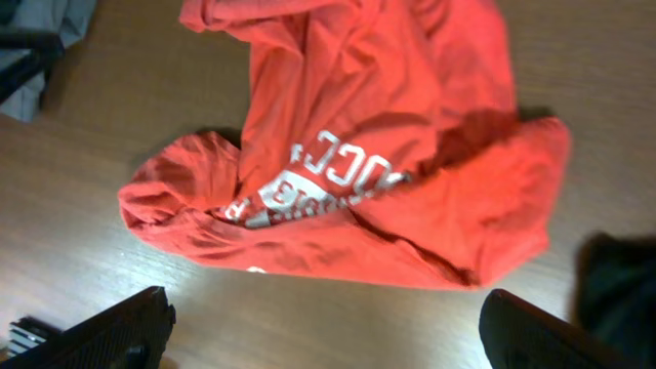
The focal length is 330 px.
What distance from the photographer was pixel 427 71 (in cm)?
33.0

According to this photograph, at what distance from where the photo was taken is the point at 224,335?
45.8cm

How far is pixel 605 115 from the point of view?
1.030 feet

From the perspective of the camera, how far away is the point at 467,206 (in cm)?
32.5

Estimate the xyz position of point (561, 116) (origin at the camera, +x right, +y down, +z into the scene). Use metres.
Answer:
(0.232, -0.066, 0.324)

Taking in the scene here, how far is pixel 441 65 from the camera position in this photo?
0.339 m

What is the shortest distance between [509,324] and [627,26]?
1.204 ft

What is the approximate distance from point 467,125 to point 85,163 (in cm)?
53.1

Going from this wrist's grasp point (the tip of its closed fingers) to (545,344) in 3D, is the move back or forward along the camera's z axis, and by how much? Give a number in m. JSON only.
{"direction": "back", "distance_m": 0.026}

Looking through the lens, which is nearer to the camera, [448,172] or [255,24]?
[448,172]

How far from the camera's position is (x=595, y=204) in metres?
0.323

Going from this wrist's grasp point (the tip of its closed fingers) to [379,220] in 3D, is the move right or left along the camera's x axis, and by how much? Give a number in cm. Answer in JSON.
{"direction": "right", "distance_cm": 6.0}

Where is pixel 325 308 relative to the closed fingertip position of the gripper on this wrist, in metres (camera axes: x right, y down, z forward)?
(0.001, 0.120, 0.317)

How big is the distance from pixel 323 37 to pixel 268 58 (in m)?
0.074

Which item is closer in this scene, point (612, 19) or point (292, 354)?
point (612, 19)

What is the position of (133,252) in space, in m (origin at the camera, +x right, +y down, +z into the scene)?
(-0.282, 0.102, 0.487)

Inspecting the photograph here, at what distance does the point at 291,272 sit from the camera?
0.407 metres

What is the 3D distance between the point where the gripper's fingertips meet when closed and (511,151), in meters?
0.276

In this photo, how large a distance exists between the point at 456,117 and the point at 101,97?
1.573 feet

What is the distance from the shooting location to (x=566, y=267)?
0.335 meters

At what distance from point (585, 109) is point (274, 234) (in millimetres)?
349

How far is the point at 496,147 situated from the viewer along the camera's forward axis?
0.302 meters

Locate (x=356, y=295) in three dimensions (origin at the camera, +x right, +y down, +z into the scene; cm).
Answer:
(3.7, 13.5, 40.0)

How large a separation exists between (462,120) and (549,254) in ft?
0.538

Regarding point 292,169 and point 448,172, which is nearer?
point 448,172
